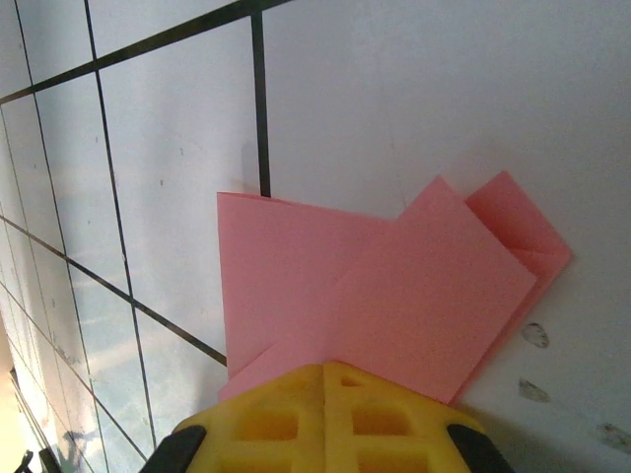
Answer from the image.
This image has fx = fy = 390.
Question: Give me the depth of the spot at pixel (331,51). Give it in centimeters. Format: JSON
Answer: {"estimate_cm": 7.4}

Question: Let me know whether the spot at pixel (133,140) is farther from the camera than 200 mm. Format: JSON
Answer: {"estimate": false}

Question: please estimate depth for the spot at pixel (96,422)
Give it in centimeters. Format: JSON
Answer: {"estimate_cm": 28.3}

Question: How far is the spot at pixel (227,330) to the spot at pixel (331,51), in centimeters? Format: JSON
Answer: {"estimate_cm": 8.3}

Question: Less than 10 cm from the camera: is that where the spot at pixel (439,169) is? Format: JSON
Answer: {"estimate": true}

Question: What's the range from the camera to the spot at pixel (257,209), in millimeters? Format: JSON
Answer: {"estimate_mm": 96}

